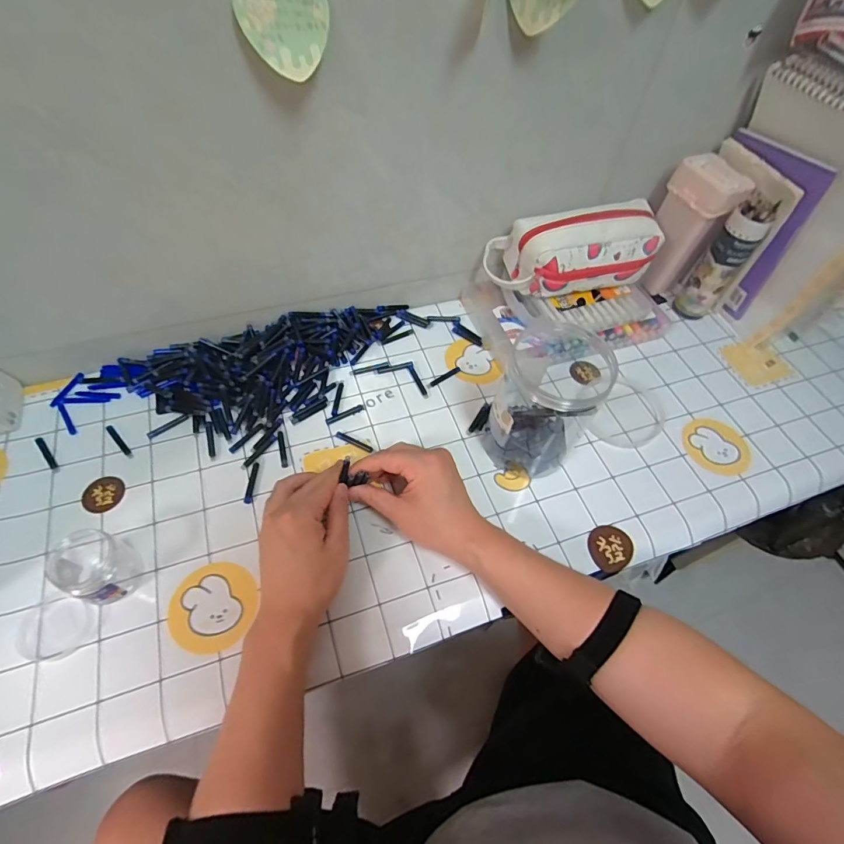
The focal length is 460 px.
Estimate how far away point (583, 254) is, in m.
0.537
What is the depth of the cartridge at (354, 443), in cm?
52.5
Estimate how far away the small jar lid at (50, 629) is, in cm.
39.8
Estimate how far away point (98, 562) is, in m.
0.381
